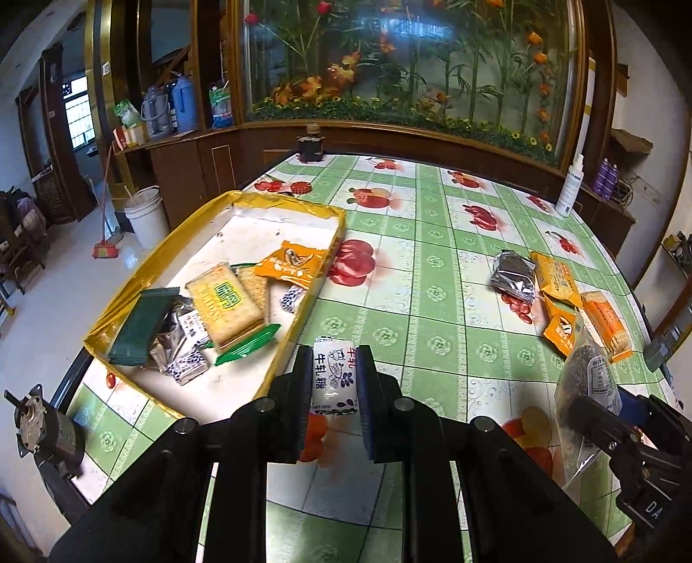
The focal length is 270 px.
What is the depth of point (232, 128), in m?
1.196
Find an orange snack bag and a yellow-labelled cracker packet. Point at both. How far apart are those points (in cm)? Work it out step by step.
Orange snack bag: at (294, 263), depth ~ 28.2 cm
Yellow-labelled cracker packet: at (553, 276), depth ~ 27.8 cm
Offset across the image ~ 35.0 cm
Depth offset = 28.2 - 27.8 = 0.4 cm
Straight-line distance = sqrt(offset across the image**2 + depth offset**2) = sqrt(35.0**2 + 0.4**2) = 35.0 cm
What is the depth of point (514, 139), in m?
0.988
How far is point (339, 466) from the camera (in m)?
0.156
